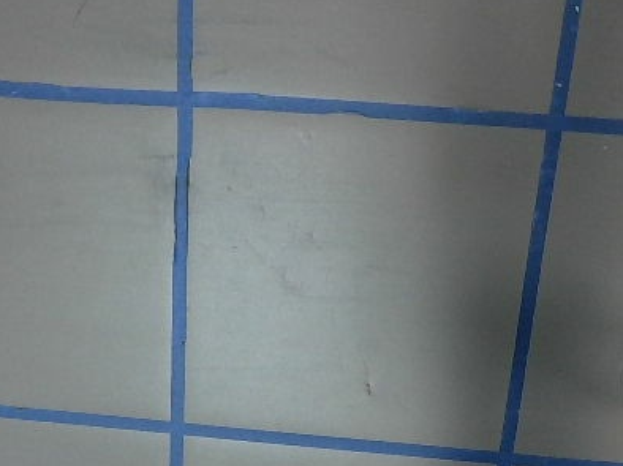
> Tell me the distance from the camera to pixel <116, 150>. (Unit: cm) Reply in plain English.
The distance from the camera to pixel <116, 150> is 49.7 cm.
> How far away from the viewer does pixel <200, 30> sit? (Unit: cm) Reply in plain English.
Measured from the camera, pixel <200, 30> is 47.9 cm away.
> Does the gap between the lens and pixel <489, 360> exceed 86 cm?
No
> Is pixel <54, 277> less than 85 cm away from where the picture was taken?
Yes
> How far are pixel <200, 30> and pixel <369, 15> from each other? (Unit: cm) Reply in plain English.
In the real scene, pixel <200, 30> and pixel <369, 15> are separated by 10.8 cm, point to point.
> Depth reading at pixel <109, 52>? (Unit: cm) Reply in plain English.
By my estimate, pixel <109, 52> is 48.5 cm from the camera.
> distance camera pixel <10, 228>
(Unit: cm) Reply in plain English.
Pixel <10, 228> is at a depth of 51.2 cm.
